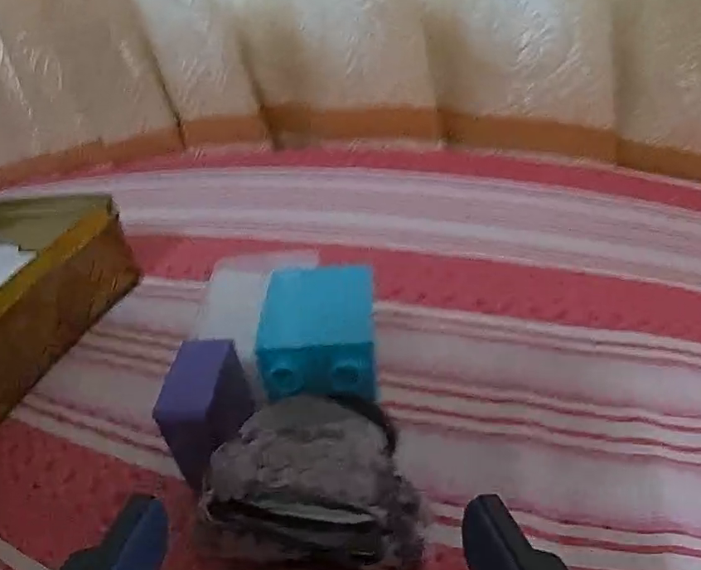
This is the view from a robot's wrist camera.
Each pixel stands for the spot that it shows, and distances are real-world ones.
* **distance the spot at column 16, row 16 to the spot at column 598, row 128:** 56.8 cm
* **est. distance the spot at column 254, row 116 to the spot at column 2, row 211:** 23.5 cm
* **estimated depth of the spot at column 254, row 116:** 44.7 cm
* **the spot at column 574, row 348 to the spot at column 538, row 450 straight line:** 6.2 cm
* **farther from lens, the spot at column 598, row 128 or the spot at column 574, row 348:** the spot at column 598, row 128
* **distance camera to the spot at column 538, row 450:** 16.6 cm
